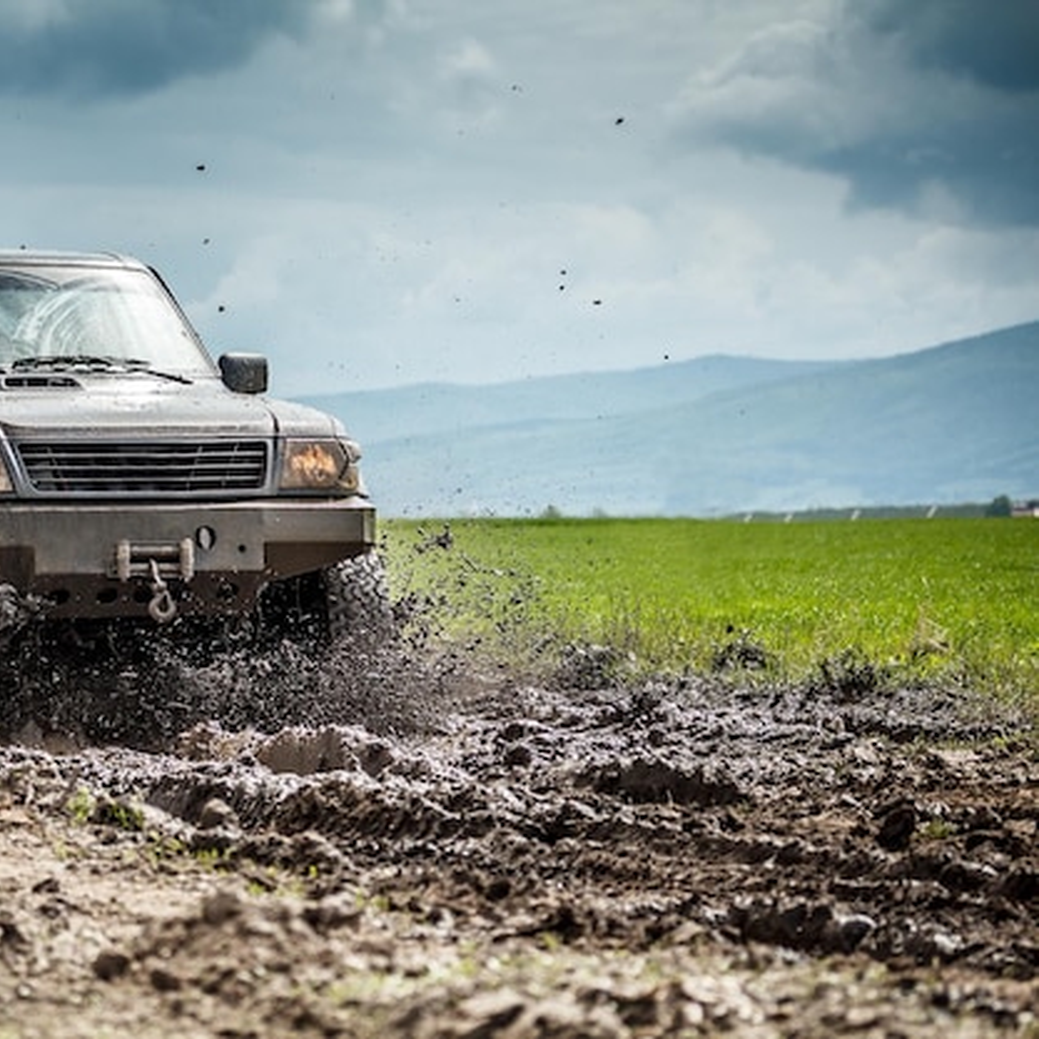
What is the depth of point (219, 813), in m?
17.255
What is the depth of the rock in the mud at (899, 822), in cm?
1683.9
